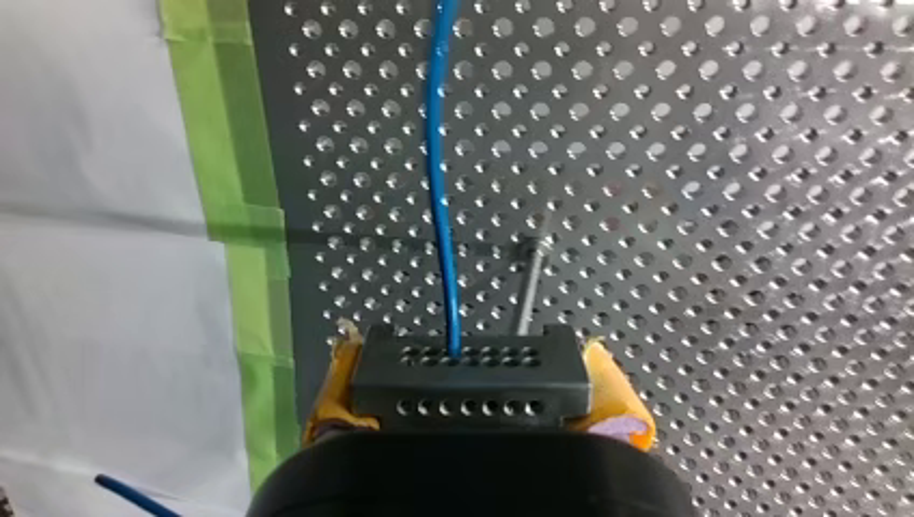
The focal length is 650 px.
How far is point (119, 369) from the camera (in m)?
0.479
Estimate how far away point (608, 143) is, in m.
0.335
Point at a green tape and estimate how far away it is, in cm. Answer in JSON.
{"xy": [208, 29], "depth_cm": 34.9}
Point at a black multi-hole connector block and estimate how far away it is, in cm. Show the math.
Position in the image: (516, 384)
Opposite edges: (354, 378), (587, 378)
Size in pixels = 587 - 354 = 233 px
Real size ~ 4.0 cm
Distance = focal length * real size / size in pixels = 650 * 4.0 / 233 = 11.2 cm
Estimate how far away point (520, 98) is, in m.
0.333
